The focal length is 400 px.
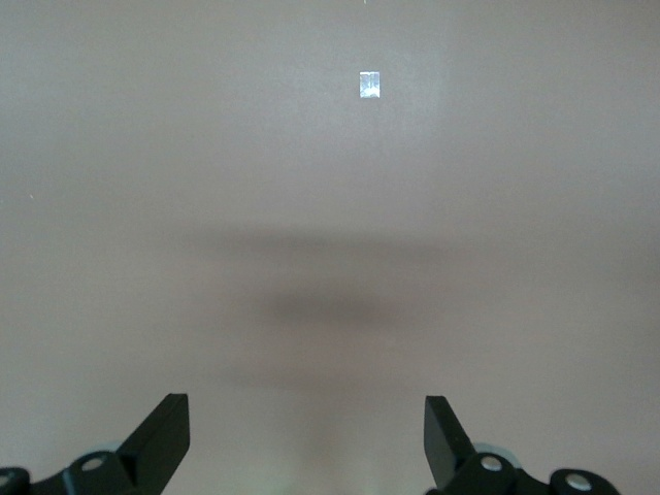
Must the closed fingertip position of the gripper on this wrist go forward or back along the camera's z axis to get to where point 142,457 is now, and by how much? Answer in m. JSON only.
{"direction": "back", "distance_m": 0.049}

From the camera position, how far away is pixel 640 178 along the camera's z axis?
1.683 ft

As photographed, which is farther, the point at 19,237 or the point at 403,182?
the point at 19,237

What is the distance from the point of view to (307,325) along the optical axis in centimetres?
57.6

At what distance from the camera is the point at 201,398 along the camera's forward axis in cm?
61.1

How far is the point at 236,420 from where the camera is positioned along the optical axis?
0.618 metres

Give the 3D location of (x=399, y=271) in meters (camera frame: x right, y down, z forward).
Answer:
(0.092, 0.027, 0.553)

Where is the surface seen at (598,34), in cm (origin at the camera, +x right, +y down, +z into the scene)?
(31.8, -26.1, 47.5)

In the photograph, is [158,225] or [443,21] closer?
[443,21]

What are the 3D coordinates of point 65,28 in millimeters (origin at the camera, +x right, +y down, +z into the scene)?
(-332, -277, 492)

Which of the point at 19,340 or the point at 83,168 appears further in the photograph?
the point at 19,340

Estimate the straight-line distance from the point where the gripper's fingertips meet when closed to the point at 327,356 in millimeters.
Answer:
432

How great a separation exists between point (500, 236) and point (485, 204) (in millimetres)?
50

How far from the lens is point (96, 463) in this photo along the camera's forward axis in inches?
4.05

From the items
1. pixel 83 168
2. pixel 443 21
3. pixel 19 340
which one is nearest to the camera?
pixel 443 21

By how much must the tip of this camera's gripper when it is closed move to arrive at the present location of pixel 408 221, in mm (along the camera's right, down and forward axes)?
(112, -103, 371)

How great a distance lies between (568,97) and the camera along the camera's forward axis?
1.616 ft

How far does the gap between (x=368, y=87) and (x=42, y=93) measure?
0.419m

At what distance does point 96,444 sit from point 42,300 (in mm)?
249

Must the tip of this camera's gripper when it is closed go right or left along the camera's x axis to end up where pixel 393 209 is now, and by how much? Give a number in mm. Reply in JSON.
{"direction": "right", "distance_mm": 90}

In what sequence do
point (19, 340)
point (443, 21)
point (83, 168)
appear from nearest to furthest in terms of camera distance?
point (443, 21) < point (83, 168) < point (19, 340)

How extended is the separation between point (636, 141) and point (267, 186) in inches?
18.74

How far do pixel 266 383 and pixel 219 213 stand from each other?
26.2 centimetres

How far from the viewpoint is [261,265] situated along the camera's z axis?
0.557 metres

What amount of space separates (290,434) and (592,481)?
59.1 cm

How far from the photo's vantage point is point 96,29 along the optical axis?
1.611ft

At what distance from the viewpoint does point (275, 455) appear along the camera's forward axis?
63.2 cm
